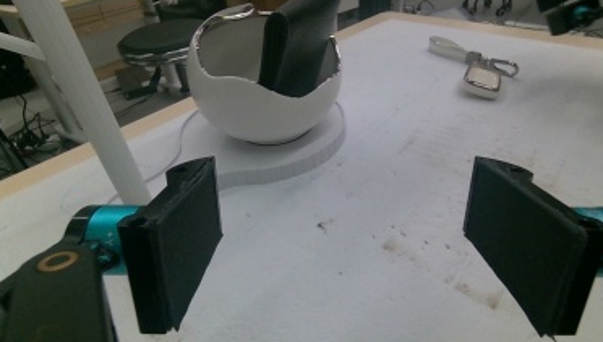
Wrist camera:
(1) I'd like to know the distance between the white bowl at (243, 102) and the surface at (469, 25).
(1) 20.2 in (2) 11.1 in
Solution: 1
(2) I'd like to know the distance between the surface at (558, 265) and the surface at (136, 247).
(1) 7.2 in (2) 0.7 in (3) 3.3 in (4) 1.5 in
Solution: 3
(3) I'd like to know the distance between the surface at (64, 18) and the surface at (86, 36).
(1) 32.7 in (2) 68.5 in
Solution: 2
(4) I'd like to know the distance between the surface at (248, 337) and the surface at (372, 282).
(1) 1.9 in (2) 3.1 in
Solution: 2
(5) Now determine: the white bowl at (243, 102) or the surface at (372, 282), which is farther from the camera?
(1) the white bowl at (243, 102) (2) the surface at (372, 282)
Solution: 1
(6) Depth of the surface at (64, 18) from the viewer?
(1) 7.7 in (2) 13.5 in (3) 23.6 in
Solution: 1
